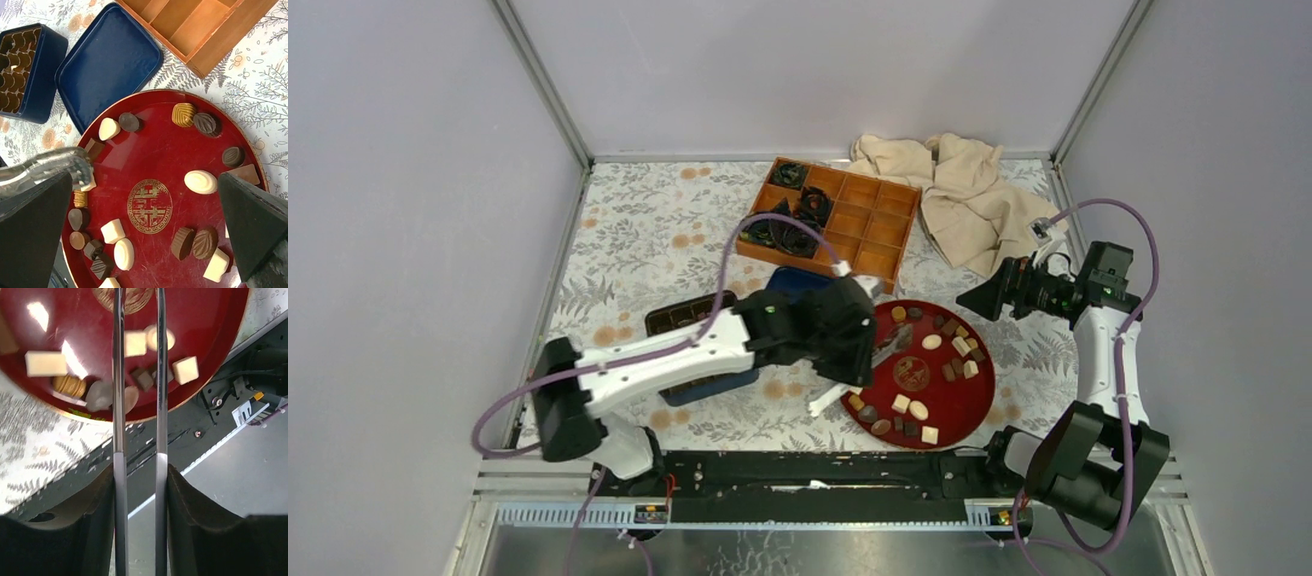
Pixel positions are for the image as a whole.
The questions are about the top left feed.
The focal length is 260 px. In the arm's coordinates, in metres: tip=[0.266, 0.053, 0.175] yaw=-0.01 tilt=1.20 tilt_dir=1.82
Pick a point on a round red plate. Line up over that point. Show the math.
Round red plate: at (158, 150)
Where the gripper would land: (230, 195)
Offset right in the image: about -0.090 m
Offset up in the image: about 0.062 m
Image right, in the arm's axes = (cos(yaw), sin(yaw)) = (cos(-0.01), sin(-0.01)) = (1.000, -0.010)
Image up, in the arm's axes = (-sin(yaw), cos(yaw)) = (0.010, 1.000)
Move = offset right * image right + offset up * image up = -0.090 * (1.000, -0.010) + 0.062 * (0.010, 1.000) = (-0.089, 0.063) m
New position = tip + move = (0.266, 0.053) + (-0.089, 0.063) = (0.177, 0.116) m
Distance to move = sqrt((-0.089)^2 + 0.063^2) = 0.109 m
Lined up before the move (within 0.02 m)? 0.109 >= 0.02, so no
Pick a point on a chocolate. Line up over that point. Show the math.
Chocolate: at (200, 181)
Where the gripper would land: (230, 195)
Offset right in the image: about -0.028 m
Offset up in the image: about 0.016 m
Image right, in the arm's axes = (cos(yaw), sin(yaw)) = (cos(-0.01), sin(-0.01)) = (1.000, -0.010)
Image up, in the arm's axes = (-sin(yaw), cos(yaw)) = (0.010, 1.000)
Move = offset right * image right + offset up * image up = -0.028 * (1.000, -0.010) + 0.016 * (0.010, 1.000) = (-0.028, 0.016) m
New position = tip + move = (0.266, 0.053) + (-0.028, 0.016) = (0.238, 0.069) m
Distance to move = sqrt((-0.028)^2 + 0.016^2) = 0.032 m
Lined up before the move (within 0.02 m)? 0.032 >= 0.02, so no
